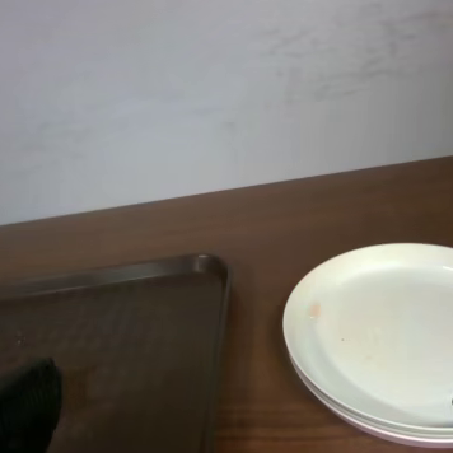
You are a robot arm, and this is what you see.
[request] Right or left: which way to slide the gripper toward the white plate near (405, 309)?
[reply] Right.
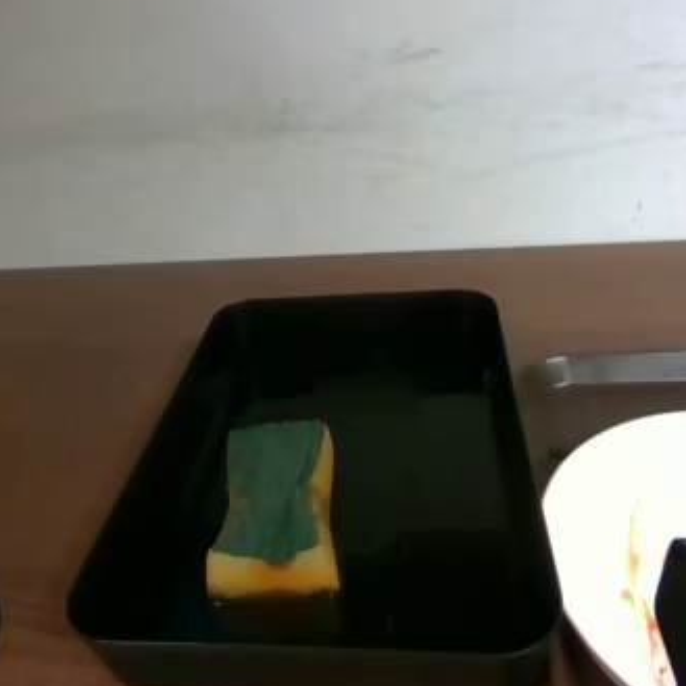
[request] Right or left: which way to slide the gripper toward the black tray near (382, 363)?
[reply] Right.
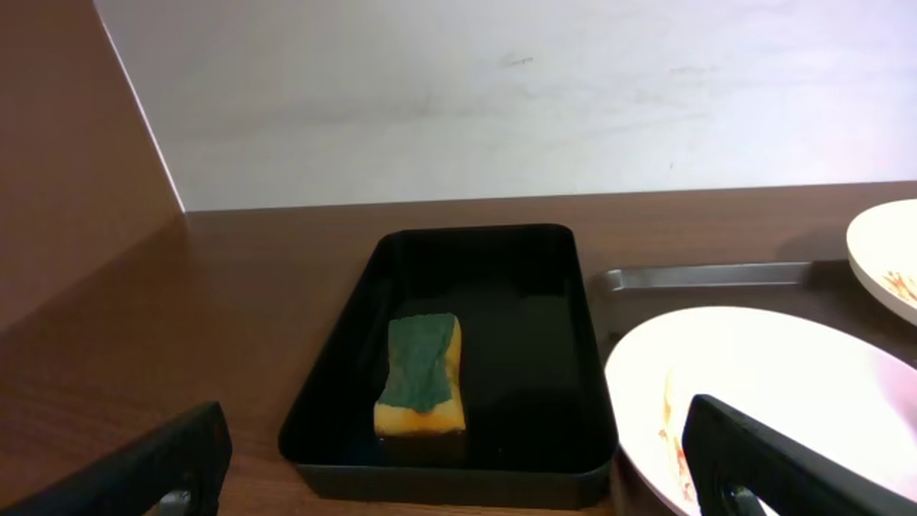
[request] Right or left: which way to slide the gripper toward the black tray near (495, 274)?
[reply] Right.
